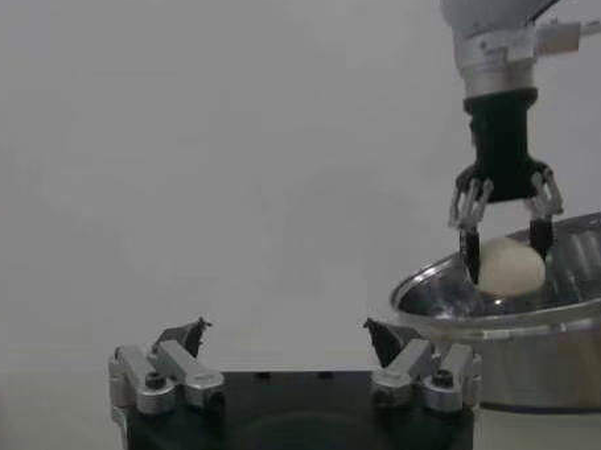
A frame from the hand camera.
Question: distance from the surface at <326, 300> to the surface at <489, 259> (centimeters)?
Answer: 30.4 centimeters

Question: Quick sanity check: the surface at <78, 326> more than 90 centimeters out from the camera? Return a boolean.
Answer: false

Question: Kindly provide the distance between the surface at <564, 58> and the surface at <78, 326>. Use centimeters.
Answer: 91.6 centimeters

Question: Find the depth of the surface at <564, 58>. Use centimeters.
Answer: 75.8 centimeters

Question: Quick one: depth of the surface at <118, 85> (centimeters)?
Answer: 66.8 centimeters

Question: How far is the surface at <289, 135> beyond the surface at <489, 259> as seen from the camera (centimeters)?
Answer: 23.5 centimeters

Question: Compute the depth of the surface at <309, 206> in camera coordinates. Use centimeters.
Answer: 70.5 centimeters

